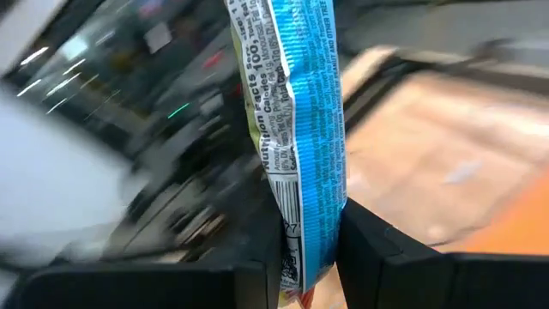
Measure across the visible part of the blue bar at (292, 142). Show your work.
Actual size ≈ 2.6 cm
Endpoints: (259, 149), (344, 133)
Size in pixels = √((344 − 259)² + (149 − 133)²) = 86 px
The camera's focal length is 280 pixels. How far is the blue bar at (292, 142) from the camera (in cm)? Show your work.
Depth = focal length × actual size ÷ size in pixels = 280 × 2.6 ÷ 86 = 8.5 cm
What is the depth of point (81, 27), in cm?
240.0
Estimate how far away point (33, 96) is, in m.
2.513
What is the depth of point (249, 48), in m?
0.077
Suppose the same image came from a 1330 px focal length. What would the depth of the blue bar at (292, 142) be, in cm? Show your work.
Depth = focal length × actual size ÷ size in pixels = 1330 × 2.6 ÷ 86 = 40.2 cm
